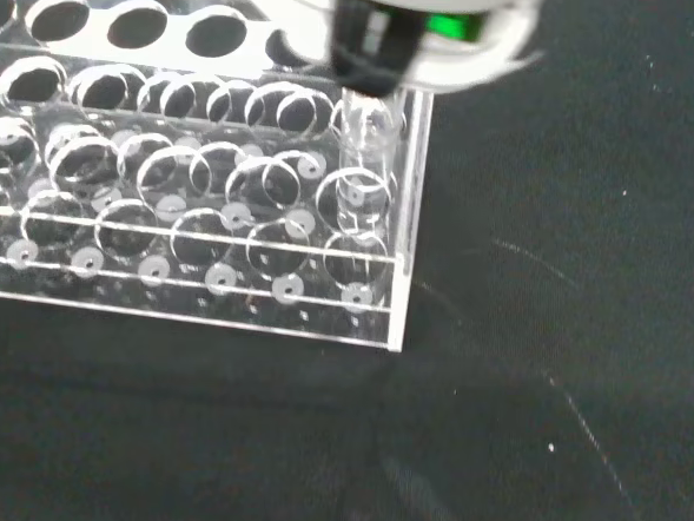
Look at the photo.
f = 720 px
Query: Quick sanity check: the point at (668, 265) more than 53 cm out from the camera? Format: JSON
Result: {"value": false}
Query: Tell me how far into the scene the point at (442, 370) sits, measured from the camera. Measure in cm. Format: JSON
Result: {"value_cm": 23.6}
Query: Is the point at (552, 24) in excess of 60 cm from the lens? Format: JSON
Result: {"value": false}
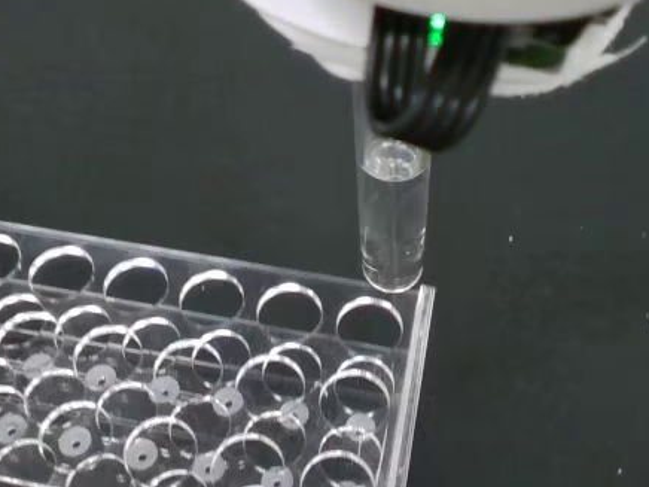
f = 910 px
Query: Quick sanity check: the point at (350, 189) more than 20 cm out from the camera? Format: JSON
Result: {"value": true}
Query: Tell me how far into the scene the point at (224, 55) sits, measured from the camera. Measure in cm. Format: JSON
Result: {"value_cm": 43.4}
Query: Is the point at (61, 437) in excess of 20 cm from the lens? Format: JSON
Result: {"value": true}
